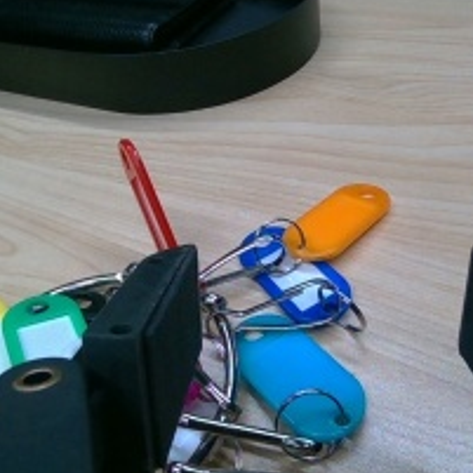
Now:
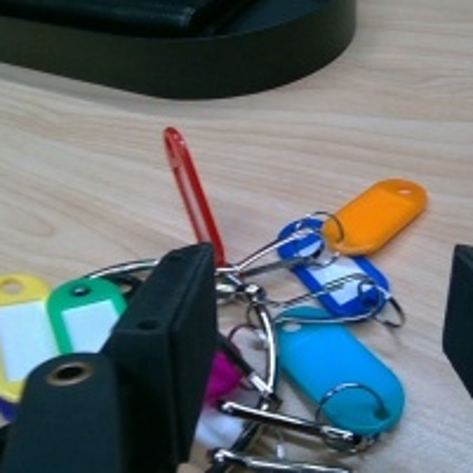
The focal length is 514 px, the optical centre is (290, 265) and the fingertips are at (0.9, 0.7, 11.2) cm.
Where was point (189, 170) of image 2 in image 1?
[144, 181]
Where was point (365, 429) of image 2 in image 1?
[326, 436]
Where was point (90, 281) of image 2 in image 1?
[49, 297]
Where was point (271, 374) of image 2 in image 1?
[230, 384]
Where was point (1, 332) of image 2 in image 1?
out of view
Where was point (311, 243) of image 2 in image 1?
[274, 251]
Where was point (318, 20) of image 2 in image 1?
[283, 29]
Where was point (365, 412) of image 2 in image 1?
[326, 419]
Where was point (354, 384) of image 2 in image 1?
[313, 391]
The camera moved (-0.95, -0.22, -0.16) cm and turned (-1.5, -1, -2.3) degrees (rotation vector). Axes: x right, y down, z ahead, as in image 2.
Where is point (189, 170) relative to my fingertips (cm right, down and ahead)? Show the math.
In image 1: (144, 181)
Lens distortion: small
With the camera's turn undone = (144, 181) rotated by (1.5, 1, 2.3) degrees = (157, 162)
Shift in x = 157 − 189 = -32 px
Pixels from centre = 157 − 290 = -133 px
Depth = (focal length × move right − pixels from centre × move ahead) / shift = (514 × (-0.95) − (-133) × (-0.16)) / (-32) = (-488.3 − 21.28) / (-32) = -509.58 / (-32) = 15.9 cm
Right of the camera = (x − centre x) × depth / focal length = (189 − 290) × 15.9 / 514 = -3.1 cm
Down from the camera = (y − centre y) × depth / focal length = (170 − 265) × 15.9 / 514 = -2.9 cm
Offset = (right, down, depth) − fingertips = (-3.1, -2.9, 15.9) − (0.9, 0.7, 11.2) = (-4.0, -3.6, 4.7) cm
Between the fingers? no
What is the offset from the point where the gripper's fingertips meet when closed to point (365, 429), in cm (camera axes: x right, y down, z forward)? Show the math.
In image 1: (326, 436)
Lens distortion: small
With the camera's turn undone = (326, 436) rotated by (1.5, 1, 2.3) degrees = (328, 423)
Shift in x = 328 − 365 = -37 px
Pixels from centre = 328 − 290 = 38 px
Depth = (focal length × move right − pixels from centre × move ahead) / shift = (514 × (-0.95) − 38 × (-0.16)) / (-37) = (-488.3 − (-6.08)) / (-37) = -482.22 / (-37) = 13.0 cm
Right of the camera = (x − centre x) × depth / focal length = (365 − 290) × 13.0 / 514 = 1.9 cm
Down from the camera = (y − centre y) × depth / focal length = (429 − 265) × 13.0 / 514 = 4.1 cm
Offset = (right, down, depth) − fingertips = (1.9, 4.1, 13.0) − (0.9, 0.7, 11.2) = (1.0, 3.4, 1.8) cm
Between the fingers? no
